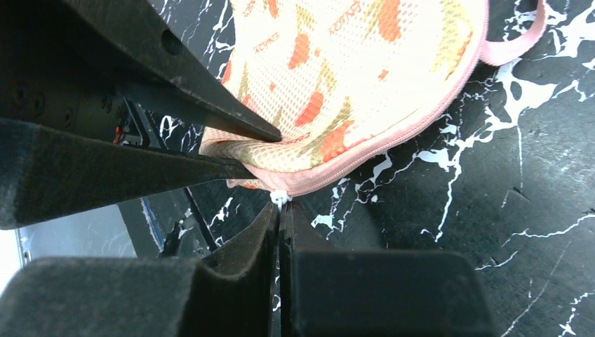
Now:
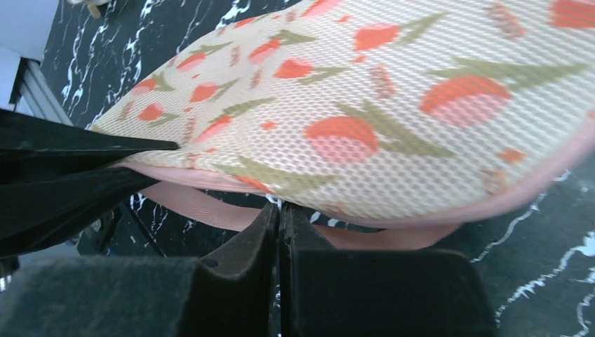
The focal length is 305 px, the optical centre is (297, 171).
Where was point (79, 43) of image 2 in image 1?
out of view
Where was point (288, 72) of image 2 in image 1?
out of view
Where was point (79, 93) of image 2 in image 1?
hidden
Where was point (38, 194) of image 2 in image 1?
moved
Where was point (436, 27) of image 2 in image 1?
out of view
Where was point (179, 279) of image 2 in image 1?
on the gripper
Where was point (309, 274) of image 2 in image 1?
on the gripper
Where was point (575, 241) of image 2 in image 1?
out of view
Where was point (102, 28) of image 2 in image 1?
out of view
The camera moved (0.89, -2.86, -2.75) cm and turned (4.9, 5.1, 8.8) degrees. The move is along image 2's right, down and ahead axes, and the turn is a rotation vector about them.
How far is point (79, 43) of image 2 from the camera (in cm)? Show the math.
Same point in image 1: out of view, so can't triangulate
Depth ≈ 44.6 cm
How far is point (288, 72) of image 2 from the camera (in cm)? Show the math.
Same point in image 1: out of view, so can't triangulate
Depth ≈ 16.4 cm
